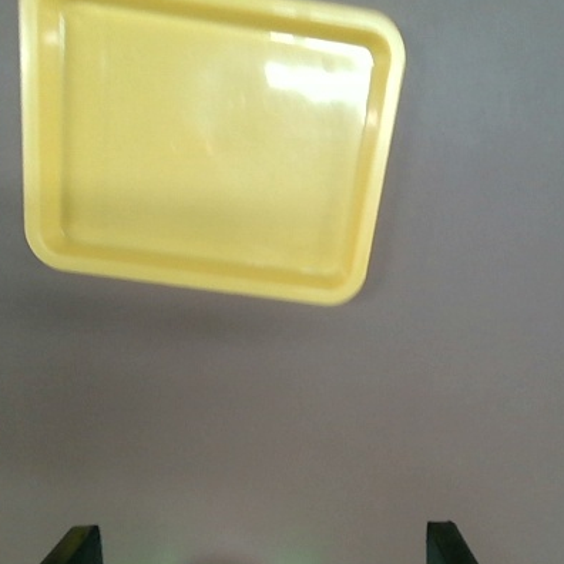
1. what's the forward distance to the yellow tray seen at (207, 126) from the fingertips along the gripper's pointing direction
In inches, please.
15.1 in
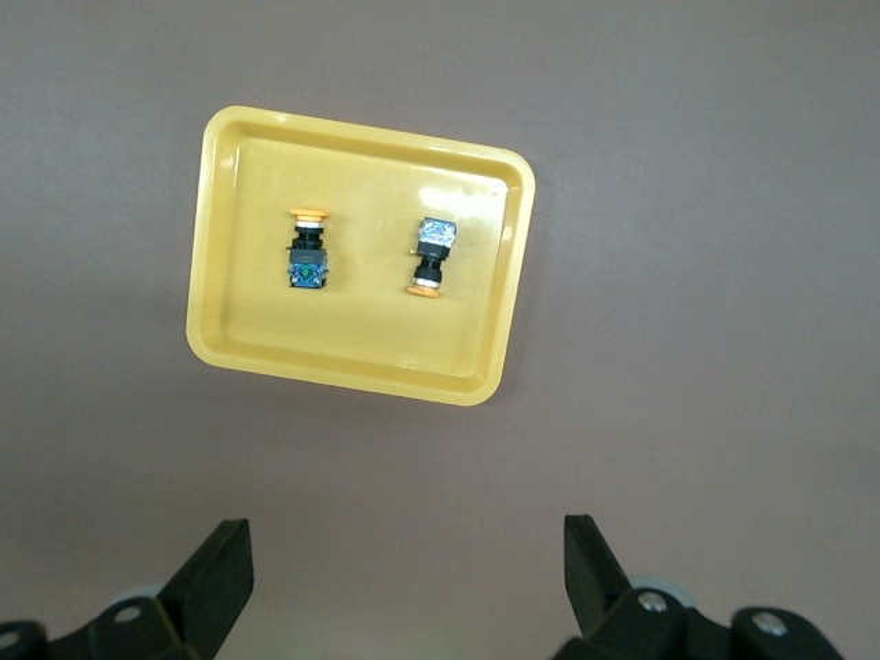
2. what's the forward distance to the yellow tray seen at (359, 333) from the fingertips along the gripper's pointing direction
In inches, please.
16.5 in
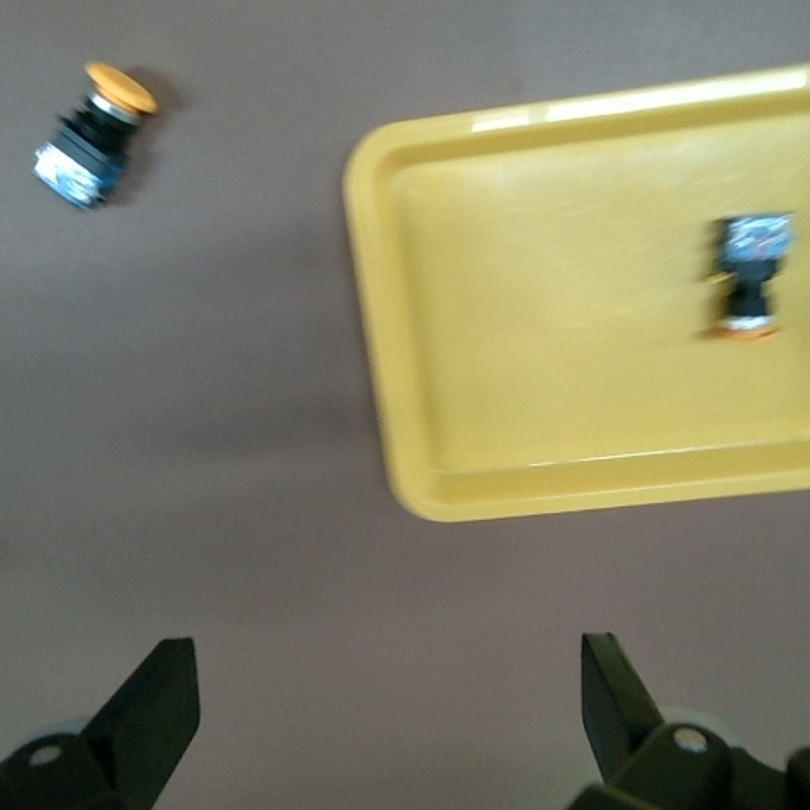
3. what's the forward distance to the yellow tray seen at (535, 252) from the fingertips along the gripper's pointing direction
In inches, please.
10.8 in
